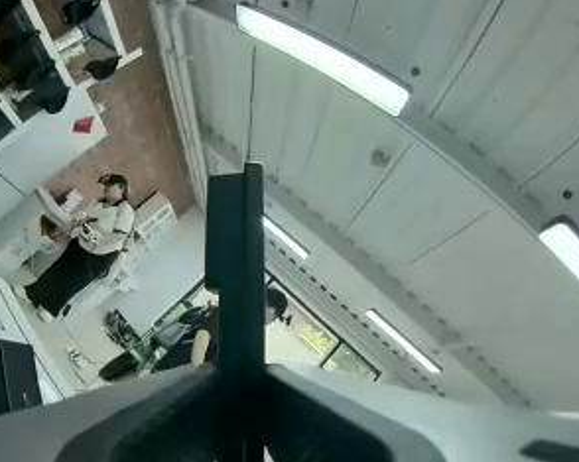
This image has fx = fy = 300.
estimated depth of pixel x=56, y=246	236 cm.
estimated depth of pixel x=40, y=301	216 cm.
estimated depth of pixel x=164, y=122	362 cm.
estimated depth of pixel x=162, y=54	267 cm.
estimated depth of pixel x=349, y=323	534 cm.
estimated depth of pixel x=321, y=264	485 cm.
